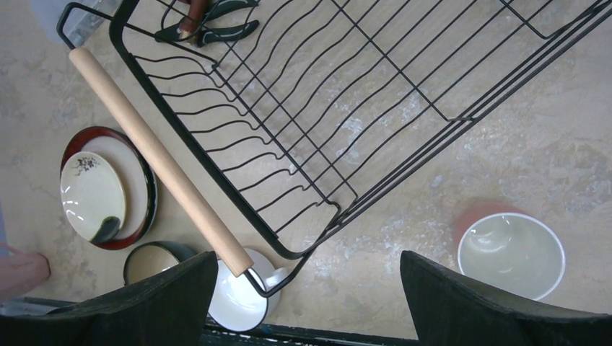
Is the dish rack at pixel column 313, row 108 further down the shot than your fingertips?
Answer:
No.
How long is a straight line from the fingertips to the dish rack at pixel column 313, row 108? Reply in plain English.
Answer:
The dish rack at pixel column 313, row 108 sits 293 mm from the gripper's fingertips.
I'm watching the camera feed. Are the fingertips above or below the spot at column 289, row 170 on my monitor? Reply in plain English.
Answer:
In the frame, the fingertips are below the spot at column 289, row 170.
